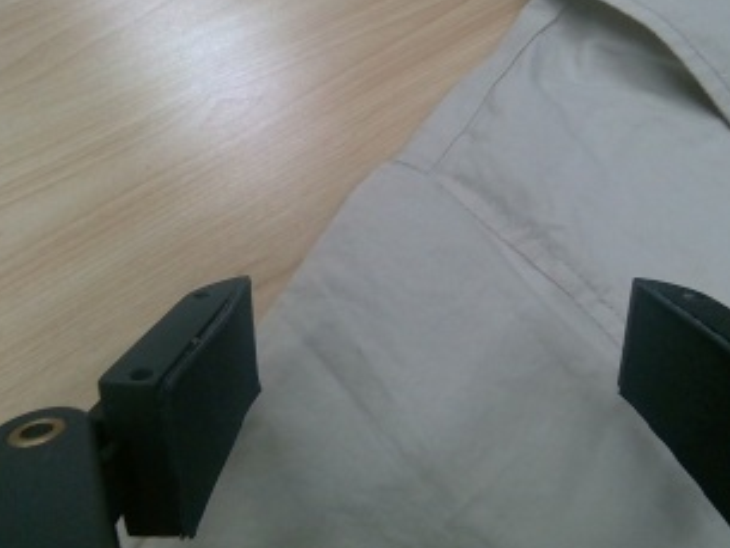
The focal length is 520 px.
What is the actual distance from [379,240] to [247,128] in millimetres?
58

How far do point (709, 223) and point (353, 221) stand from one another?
94 mm

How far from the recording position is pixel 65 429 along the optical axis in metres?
0.062

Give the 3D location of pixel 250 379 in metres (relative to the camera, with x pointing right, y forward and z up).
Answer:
(-0.020, 0.091, -0.018)

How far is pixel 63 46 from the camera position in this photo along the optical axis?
186mm

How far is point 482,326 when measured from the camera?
0.121 m

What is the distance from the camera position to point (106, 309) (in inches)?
5.08

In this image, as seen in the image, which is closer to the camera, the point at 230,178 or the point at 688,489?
the point at 688,489

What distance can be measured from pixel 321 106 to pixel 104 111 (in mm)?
69

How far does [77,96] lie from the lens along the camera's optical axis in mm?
171

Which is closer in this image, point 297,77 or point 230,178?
point 230,178

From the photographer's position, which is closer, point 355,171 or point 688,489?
point 688,489

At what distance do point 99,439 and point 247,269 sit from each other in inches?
2.85

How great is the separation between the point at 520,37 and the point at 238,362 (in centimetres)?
14.5

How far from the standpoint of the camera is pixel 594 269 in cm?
12.5

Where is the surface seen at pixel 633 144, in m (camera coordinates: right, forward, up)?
(0.077, 0.145, 0.037)

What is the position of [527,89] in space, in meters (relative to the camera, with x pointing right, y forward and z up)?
(0.049, 0.154, 0.055)

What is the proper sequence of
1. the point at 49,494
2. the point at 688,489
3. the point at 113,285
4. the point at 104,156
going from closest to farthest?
1. the point at 49,494
2. the point at 688,489
3. the point at 113,285
4. the point at 104,156

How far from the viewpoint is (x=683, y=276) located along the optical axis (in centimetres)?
12.3

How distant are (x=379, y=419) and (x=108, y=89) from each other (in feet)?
0.458

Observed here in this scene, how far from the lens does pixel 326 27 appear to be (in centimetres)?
18.5

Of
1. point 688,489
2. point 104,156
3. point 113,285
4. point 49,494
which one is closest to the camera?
point 49,494

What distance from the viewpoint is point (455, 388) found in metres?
0.114
